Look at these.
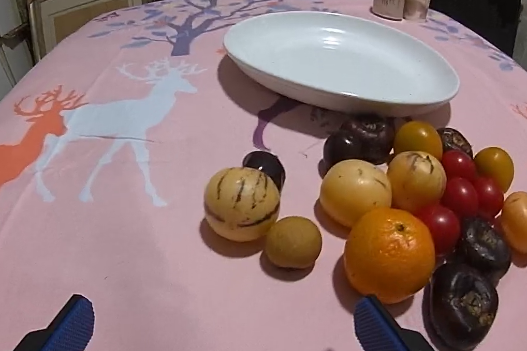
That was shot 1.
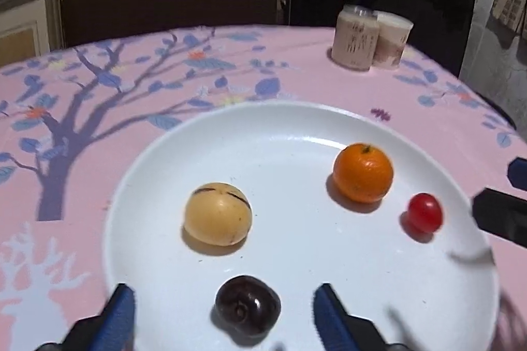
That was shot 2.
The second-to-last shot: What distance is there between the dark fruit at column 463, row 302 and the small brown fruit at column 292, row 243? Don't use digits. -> ten centimetres
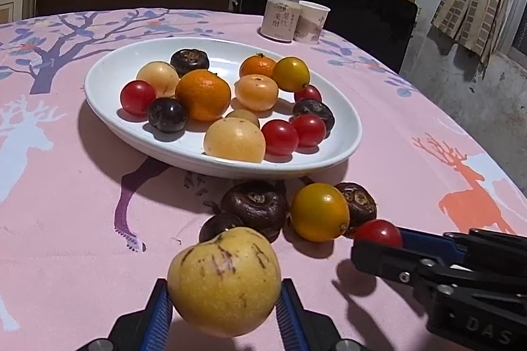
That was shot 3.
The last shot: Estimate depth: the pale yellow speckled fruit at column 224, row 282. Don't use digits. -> ten centimetres
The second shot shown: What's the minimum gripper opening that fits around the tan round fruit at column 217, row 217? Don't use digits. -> four centimetres
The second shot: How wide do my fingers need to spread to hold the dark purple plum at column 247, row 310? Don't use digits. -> three centimetres
